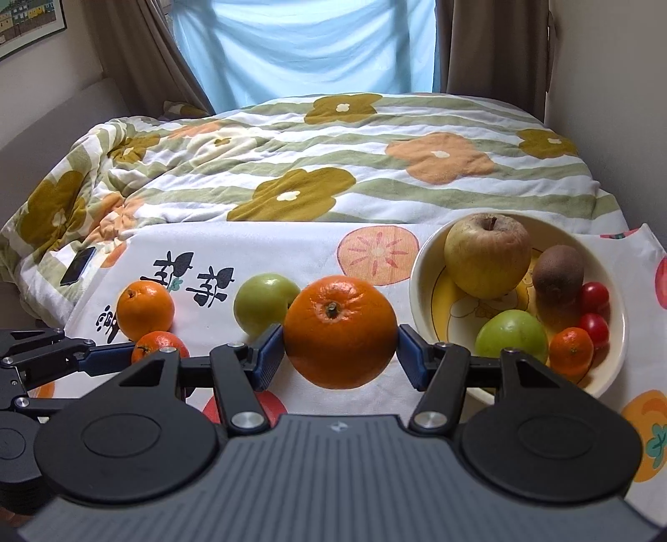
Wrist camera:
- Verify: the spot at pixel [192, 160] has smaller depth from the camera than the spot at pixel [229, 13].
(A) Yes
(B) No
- A
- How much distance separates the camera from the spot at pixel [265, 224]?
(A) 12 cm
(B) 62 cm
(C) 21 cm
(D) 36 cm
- D
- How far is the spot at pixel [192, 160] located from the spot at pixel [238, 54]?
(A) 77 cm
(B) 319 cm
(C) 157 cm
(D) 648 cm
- A
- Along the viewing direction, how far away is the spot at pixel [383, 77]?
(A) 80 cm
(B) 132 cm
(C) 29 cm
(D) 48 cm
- B
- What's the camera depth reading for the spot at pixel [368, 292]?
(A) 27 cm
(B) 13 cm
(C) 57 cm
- B
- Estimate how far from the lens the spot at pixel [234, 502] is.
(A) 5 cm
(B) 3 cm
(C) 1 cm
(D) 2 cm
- B
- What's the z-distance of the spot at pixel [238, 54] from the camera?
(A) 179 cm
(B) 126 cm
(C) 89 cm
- B
